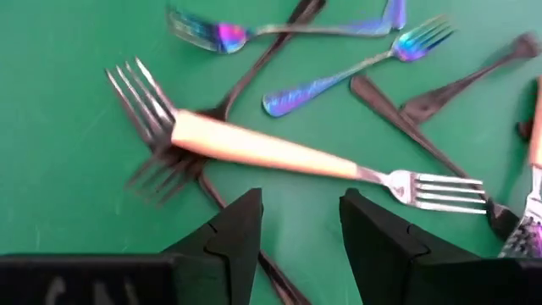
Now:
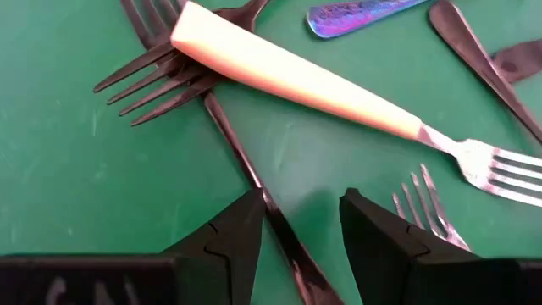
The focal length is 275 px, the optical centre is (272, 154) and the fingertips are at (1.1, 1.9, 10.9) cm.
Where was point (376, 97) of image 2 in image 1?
[321, 153]
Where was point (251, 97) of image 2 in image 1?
[231, 171]
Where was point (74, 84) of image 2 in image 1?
[98, 184]
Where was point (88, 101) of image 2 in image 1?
[110, 194]
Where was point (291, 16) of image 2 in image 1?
[252, 105]
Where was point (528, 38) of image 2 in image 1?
[427, 89]
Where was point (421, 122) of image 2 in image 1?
[356, 165]
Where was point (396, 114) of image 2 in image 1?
[338, 162]
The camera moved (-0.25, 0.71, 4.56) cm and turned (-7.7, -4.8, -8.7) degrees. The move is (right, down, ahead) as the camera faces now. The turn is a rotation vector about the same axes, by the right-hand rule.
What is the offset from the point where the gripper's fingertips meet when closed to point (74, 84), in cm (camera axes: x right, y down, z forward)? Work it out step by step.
In image 1: (98, 184)
Lens distortion: small
Without the rotation = (98, 184) rotated by (7.7, 4.8, 8.7) degrees = (129, 123)
Parallax in x = 129 - 74 = 55 px
Pixels from centre = 129 - 272 = -143 px
Depth = (focal length * move right - pixels from centre * move ahead) / parallax = (275 * (-0.25) - (-143) * 4.56) / 55 = (-68.75 - (-652.08)) / 55 = 583.33 / 55 = 10.6 cm
Right of the camera = (x - centre x) * depth / focal length = (74 - 272) * 10.6 / 275 = -7.6 cm
Down from the camera = (y - centre y) * depth / focal length = (84 - 154) * 10.6 / 275 = -2.7 cm
From the fingertips = (right, down, depth) - fingertips = (-7.6, -2.7, 10.6) - (1.1, 1.9, 10.9) = (-8.7, -4.6, -0.3) cm
If I closed now, would that point be between the fingertips? no
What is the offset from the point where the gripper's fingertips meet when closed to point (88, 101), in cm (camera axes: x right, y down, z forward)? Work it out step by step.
In image 1: (110, 194)
Lens distortion: small
Without the rotation = (110, 194) rotated by (7.7, 4.8, 8.7) degrees = (139, 134)
Parallax in x = 139 - 88 = 51 px
Pixels from centre = 139 - 272 = -133 px
Depth = (focal length * move right - pixels from centre * move ahead) / parallax = (275 * (-0.25) - (-133) * 4.56) / 51 = (-68.75 - (-606.48)) / 51 = 537.73 / 51 = 10.5 cm
Right of the camera = (x - centre x) * depth / focal length = (88 - 272) * 10.5 / 275 = -7.0 cm
Down from the camera = (y - centre y) * depth / focal length = (101 - 154) * 10.5 / 275 = -2.0 cm
From the fingertips = (right, down, depth) - fingertips = (-7.0, -2.0, 10.5) - (1.1, 1.9, 10.9) = (-8.1, -3.9, -0.4) cm
If I closed now, would that point be between the fingertips? no
